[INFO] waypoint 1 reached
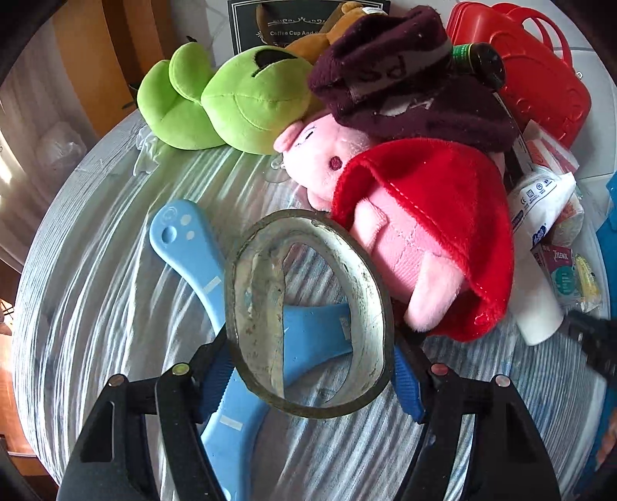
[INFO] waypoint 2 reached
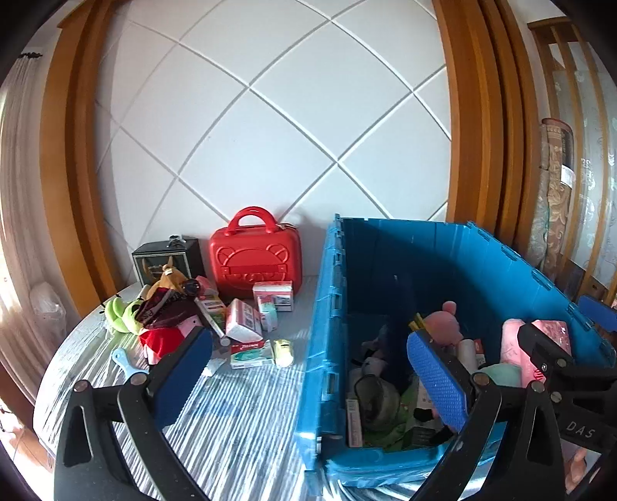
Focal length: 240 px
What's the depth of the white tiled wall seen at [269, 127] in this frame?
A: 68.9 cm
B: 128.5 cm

A

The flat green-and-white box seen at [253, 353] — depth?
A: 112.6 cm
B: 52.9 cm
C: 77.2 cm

B

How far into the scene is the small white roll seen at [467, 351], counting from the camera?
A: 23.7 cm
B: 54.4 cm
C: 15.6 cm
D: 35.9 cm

D

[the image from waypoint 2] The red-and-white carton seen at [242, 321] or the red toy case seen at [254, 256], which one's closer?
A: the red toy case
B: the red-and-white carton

B

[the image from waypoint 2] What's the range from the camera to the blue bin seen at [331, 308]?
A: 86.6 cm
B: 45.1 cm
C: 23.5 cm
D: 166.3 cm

C

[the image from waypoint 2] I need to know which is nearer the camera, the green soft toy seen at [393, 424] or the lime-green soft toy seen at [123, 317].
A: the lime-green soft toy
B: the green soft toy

B

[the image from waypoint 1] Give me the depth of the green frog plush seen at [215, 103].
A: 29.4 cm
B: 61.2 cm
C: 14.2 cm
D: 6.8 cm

C

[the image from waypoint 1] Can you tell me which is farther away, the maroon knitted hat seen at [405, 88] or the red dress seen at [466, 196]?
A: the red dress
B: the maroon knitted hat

B

